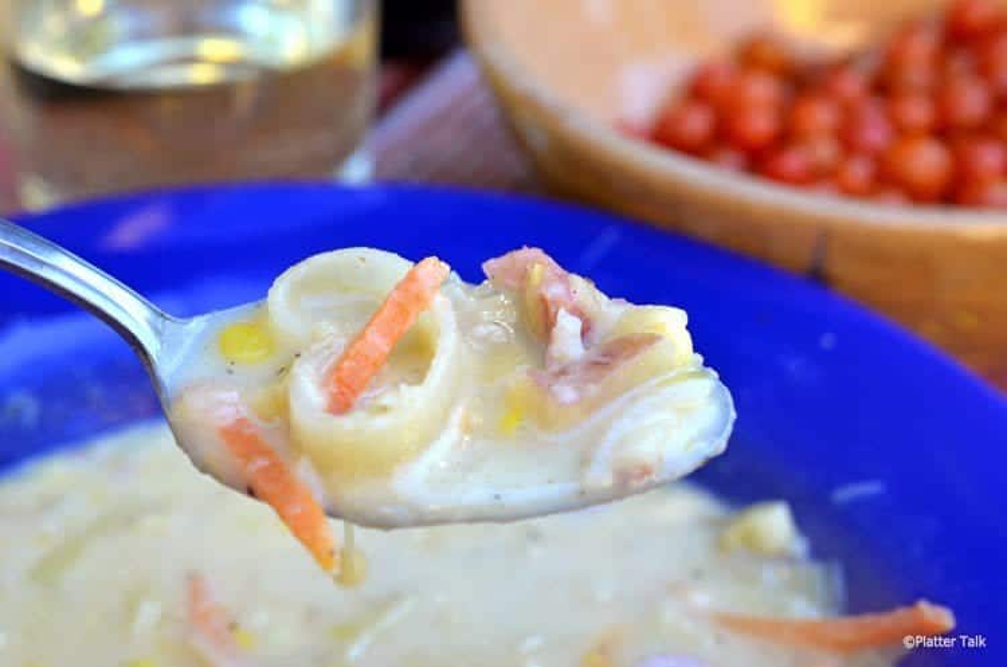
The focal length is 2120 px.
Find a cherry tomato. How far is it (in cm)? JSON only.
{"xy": [920, 167], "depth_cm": 55.7}
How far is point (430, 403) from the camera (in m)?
0.376
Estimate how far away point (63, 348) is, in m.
0.494
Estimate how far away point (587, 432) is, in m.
0.381
